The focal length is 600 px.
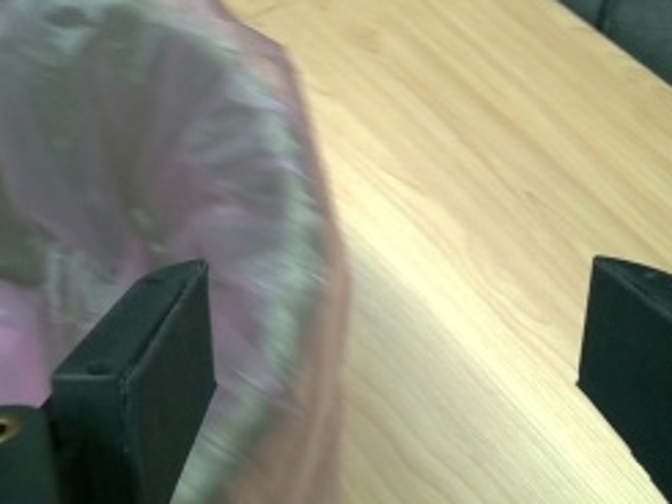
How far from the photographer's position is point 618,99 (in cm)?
47.8

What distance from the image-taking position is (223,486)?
4.60 inches

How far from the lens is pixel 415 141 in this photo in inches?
17.37

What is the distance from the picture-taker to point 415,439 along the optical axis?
0.327 m

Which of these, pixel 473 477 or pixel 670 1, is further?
pixel 670 1

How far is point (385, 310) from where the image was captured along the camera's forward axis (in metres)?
0.366

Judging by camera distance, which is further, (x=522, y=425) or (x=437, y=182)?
(x=437, y=182)

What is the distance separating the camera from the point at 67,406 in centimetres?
6.5

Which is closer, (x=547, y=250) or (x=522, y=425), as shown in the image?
(x=522, y=425)

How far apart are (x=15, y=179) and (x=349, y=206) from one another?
0.675 feet

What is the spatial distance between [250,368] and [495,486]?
0.230 meters

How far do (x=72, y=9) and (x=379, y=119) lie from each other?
26.6 centimetres

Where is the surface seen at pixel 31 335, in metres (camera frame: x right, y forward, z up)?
(-0.155, 0.305, -0.043)

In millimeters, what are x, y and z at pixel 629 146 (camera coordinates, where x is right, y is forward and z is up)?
(225, 451, 81)

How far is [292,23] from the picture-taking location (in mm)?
503

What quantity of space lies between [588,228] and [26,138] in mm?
344

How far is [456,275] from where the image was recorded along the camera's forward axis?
383mm
